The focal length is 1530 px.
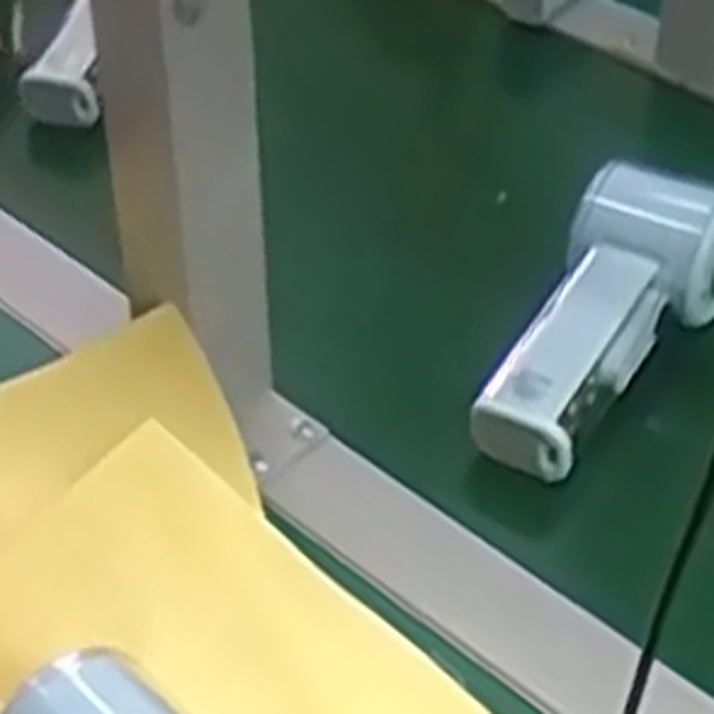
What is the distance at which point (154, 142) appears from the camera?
0.509 metres

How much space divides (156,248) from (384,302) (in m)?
0.572

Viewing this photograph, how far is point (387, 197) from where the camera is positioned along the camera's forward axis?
42.60 inches

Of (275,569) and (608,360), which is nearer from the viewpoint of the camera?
(275,569)

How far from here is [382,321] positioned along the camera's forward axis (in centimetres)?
110.9

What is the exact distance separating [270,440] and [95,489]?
0.232 ft

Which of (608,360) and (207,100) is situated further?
(608,360)

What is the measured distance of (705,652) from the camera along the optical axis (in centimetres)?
82.7

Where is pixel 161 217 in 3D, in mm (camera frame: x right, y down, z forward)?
(-68, -49, 528)

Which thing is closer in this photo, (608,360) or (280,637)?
(280,637)

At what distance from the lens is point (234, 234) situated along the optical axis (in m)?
0.541

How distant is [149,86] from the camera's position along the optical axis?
491 mm

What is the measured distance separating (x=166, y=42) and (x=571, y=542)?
457 millimetres

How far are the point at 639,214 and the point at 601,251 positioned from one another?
0.081ft

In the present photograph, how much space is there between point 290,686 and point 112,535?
8.3 centimetres

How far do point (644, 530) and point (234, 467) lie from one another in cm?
34.7

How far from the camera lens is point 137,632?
0.522 m

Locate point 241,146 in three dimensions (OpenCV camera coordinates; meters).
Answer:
(-0.040, -0.072, 0.521)

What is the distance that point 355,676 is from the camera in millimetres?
507

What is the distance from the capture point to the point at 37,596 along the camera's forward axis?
53.0 cm

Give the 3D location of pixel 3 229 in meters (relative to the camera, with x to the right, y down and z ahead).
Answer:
(-0.207, -0.075, 0.891)
